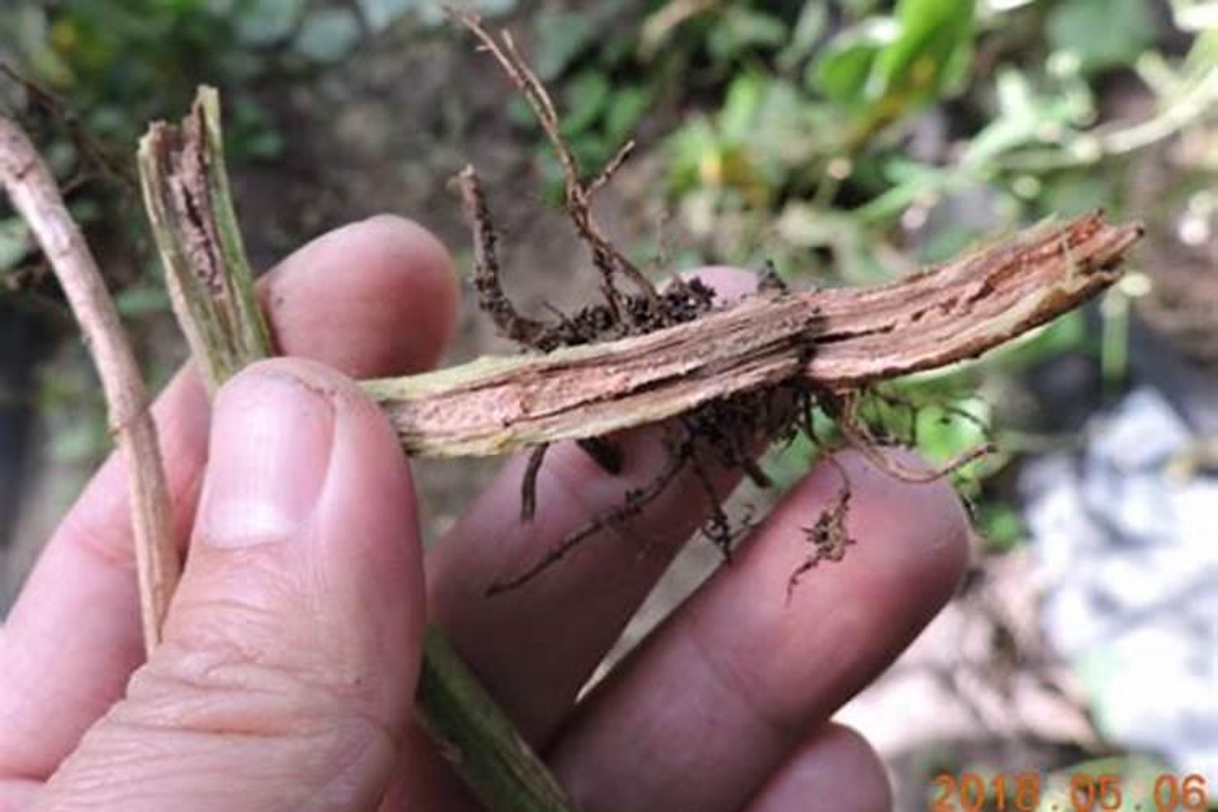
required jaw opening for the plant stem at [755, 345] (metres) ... 0.008
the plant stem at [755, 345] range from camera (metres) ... 0.193
